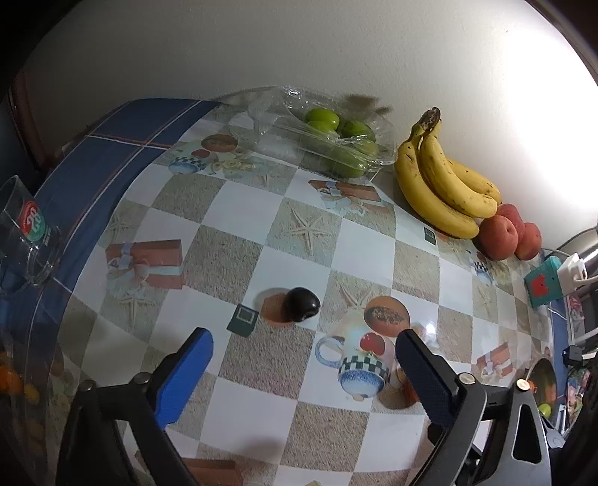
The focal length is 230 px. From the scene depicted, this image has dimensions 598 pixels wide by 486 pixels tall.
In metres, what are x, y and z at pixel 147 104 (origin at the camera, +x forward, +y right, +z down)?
(0.301, -0.317, -0.322)

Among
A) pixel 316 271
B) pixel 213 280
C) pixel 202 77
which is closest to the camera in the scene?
pixel 213 280

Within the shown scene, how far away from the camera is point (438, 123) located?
0.757 ft

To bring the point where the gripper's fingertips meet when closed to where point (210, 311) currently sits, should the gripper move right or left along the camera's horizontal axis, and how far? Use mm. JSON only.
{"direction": "left", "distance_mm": 76}

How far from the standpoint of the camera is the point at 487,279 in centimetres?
26.1

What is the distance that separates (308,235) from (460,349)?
218 millimetres

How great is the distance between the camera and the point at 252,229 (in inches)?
8.50

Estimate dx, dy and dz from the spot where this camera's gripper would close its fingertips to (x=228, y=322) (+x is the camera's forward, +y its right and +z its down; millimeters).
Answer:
(47, -61, 14)

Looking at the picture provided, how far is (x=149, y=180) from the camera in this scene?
21.3 cm

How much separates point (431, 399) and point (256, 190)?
0.24 meters

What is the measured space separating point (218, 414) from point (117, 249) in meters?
0.18

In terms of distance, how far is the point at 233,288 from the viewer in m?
0.19

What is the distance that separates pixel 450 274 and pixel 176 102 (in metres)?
0.54

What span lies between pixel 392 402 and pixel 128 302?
25.8cm

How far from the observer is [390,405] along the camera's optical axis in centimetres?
17.0

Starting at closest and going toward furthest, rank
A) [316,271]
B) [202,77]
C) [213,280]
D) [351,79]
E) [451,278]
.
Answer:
[213,280] < [316,271] < [451,278] < [351,79] < [202,77]

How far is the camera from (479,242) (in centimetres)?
29.4

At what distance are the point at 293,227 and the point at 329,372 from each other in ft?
0.46

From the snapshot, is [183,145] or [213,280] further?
[183,145]

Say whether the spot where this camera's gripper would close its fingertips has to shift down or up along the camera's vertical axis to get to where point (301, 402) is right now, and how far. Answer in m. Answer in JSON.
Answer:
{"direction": "down", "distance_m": 0.078}

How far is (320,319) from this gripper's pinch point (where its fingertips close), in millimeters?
68

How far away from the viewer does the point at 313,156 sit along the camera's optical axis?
10.67 inches

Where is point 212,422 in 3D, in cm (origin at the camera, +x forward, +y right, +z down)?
(13.8, -7.1, 12.5)

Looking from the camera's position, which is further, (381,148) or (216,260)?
(381,148)

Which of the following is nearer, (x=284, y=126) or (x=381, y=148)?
(x=284, y=126)

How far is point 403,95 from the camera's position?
0.852ft

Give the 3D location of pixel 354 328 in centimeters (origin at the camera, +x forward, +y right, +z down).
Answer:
(19.7, 4.6, 5.8)
